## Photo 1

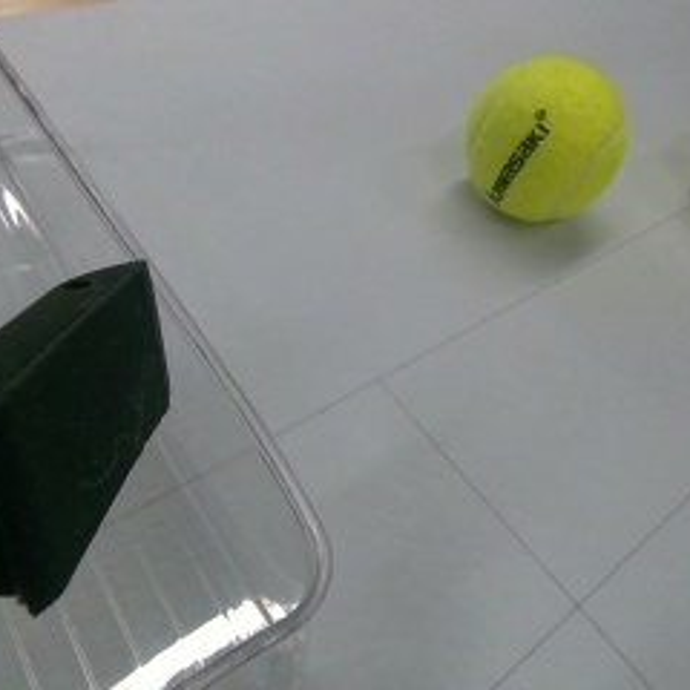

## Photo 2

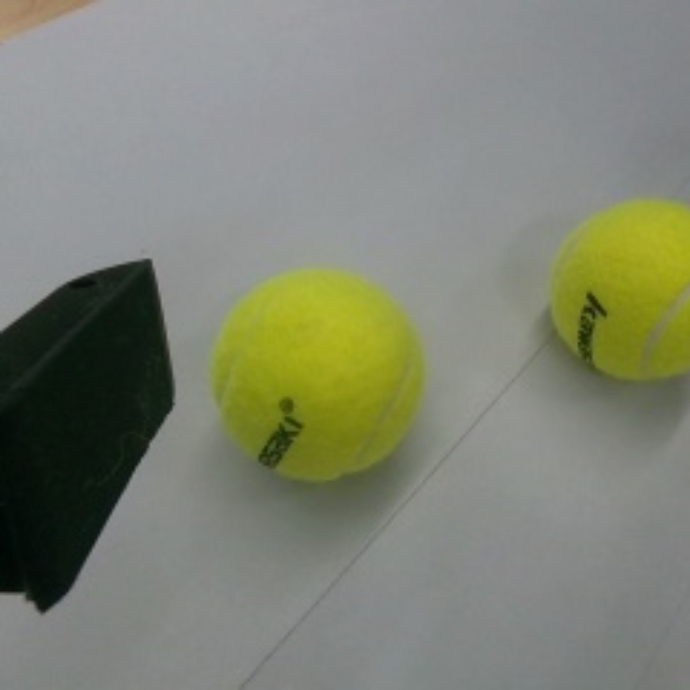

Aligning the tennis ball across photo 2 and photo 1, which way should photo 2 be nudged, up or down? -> up
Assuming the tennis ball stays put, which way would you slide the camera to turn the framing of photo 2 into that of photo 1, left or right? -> left
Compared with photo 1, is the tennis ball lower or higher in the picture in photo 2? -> lower
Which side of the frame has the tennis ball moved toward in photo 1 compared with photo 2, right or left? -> right
